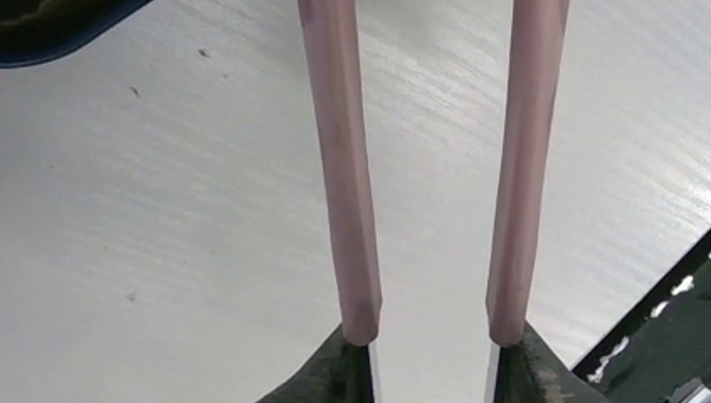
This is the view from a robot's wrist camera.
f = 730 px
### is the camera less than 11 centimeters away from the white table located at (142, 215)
no

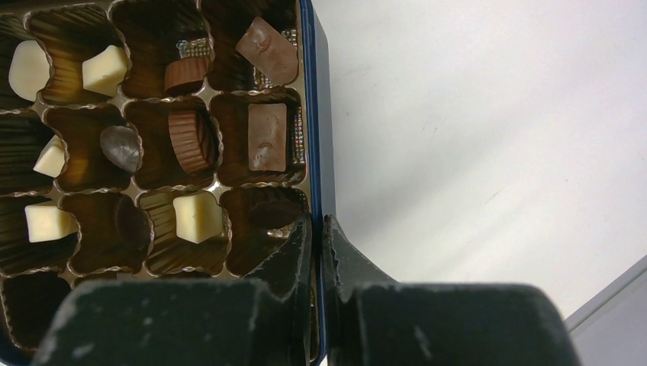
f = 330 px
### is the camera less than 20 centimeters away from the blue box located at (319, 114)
yes

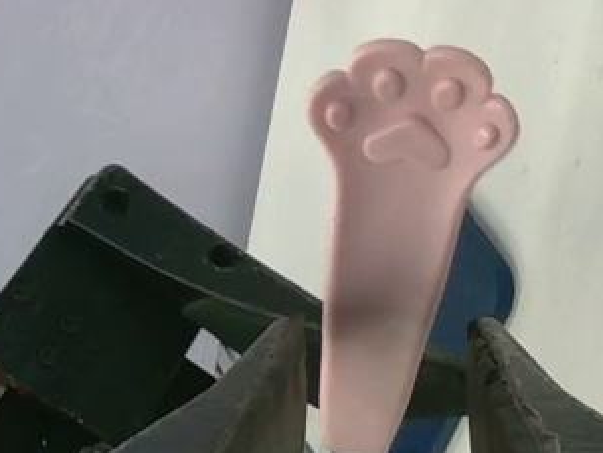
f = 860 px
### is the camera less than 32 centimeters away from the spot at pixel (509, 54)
no

